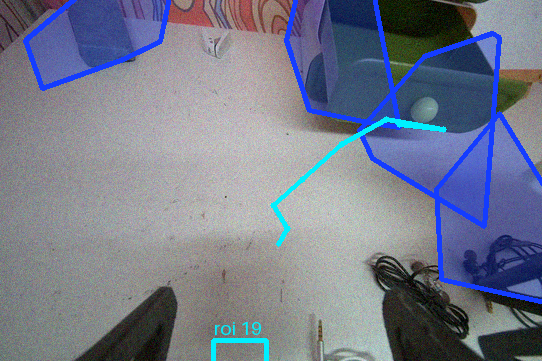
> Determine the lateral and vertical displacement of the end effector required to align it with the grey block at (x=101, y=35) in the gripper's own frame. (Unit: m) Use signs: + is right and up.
(-0.277, 0.133)
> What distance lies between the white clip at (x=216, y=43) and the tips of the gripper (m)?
0.413
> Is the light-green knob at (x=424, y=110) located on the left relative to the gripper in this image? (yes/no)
No
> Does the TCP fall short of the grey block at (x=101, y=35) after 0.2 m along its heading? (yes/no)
Yes
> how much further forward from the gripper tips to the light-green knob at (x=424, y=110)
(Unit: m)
0.156
